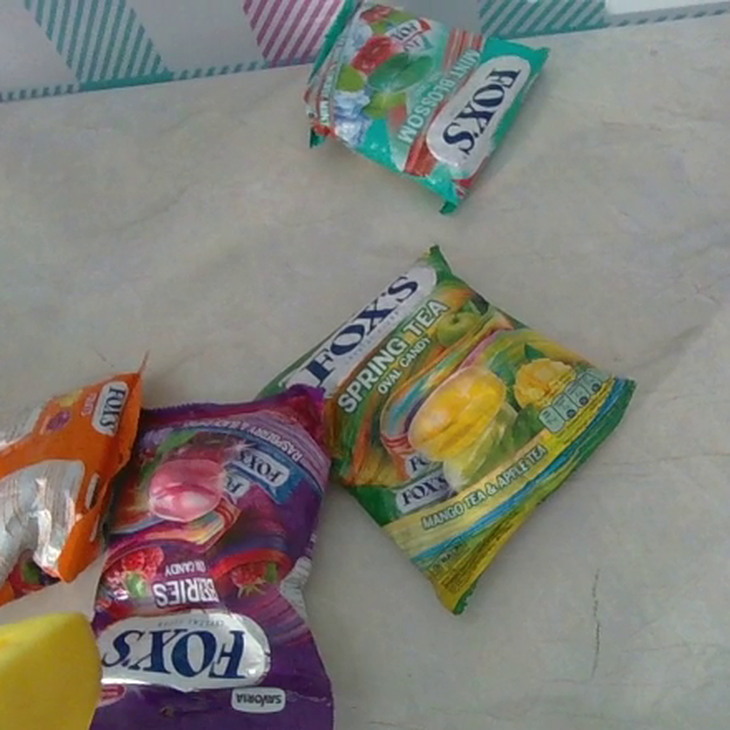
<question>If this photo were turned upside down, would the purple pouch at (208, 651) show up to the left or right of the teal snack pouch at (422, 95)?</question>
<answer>right</answer>
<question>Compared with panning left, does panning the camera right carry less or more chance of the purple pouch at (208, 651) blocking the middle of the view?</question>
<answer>less</answer>
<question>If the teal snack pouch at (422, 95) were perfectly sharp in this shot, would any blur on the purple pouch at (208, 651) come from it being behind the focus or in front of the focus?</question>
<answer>in front of the focus</answer>
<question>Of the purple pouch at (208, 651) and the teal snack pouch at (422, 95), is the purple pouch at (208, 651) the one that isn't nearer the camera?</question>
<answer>no</answer>
